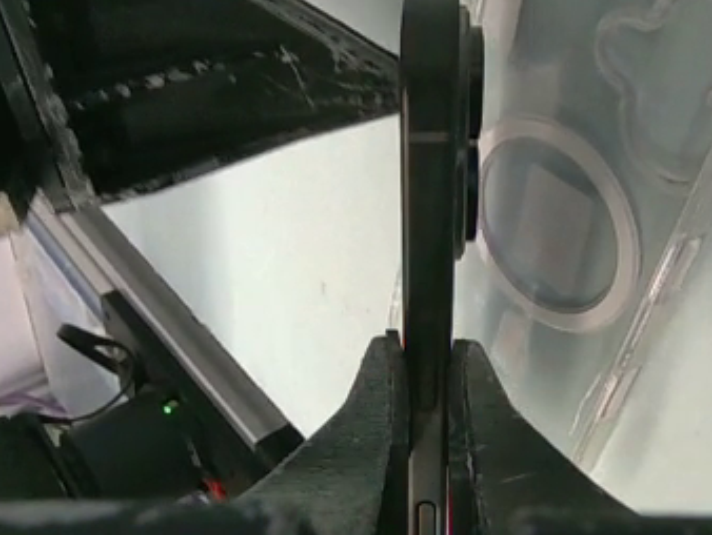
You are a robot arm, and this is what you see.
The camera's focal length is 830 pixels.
Tell me how much more distant point (390, 295) is than point (266, 11). [inches] Number only. -> 3.2
For this image, determine the depth of point (156, 472). [inches] Number only. -> 17.4
What depth would a depth sensor at the camera report for point (710, 131) in inches? Number only. -> 6.1
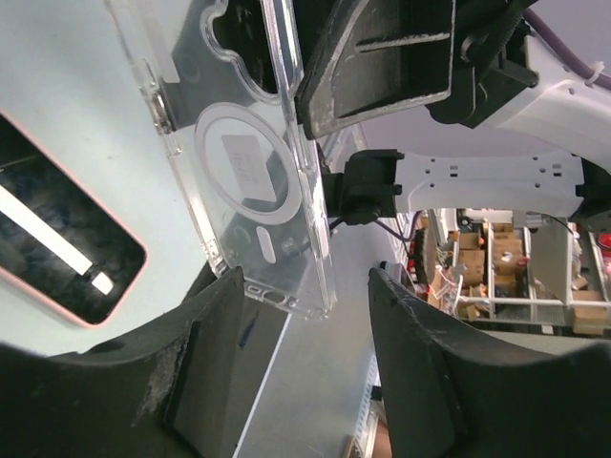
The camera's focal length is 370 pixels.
For this image, determine the depth of point (93, 65). [inches] Number only. -> 11.0
What depth would a depth sensor at the camera report for point (521, 30) in inches? Number only. -> 10.7
